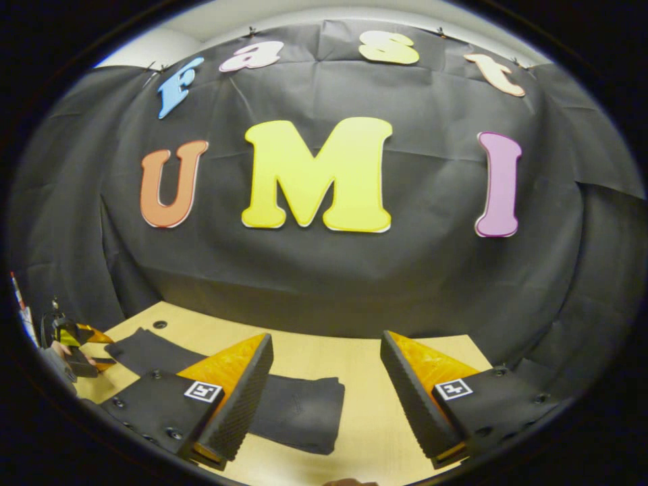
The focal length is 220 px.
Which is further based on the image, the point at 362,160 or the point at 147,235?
the point at 147,235

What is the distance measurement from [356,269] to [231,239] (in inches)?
14.16

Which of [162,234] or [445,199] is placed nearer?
[445,199]

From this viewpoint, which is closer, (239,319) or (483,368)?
(483,368)

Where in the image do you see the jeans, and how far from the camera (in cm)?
(297, 411), 32.4 cm

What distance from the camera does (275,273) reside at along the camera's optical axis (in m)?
0.582

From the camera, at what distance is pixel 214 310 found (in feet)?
2.240

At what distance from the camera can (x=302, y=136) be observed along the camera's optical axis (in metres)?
0.506

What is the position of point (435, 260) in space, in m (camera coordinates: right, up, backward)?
(0.294, -0.052, -0.520)

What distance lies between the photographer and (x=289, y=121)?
0.502m

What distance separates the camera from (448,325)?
57.5cm

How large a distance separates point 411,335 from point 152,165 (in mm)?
1149

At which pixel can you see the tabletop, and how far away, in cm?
(364, 379), 44.8 cm

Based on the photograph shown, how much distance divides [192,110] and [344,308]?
36.66 inches

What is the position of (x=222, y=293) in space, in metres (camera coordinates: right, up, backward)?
(-0.330, -0.183, -0.632)

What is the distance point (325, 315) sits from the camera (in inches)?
24.06

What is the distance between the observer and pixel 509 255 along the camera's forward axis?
1.555 ft

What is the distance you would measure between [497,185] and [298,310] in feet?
2.291

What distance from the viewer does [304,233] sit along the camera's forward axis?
555 millimetres
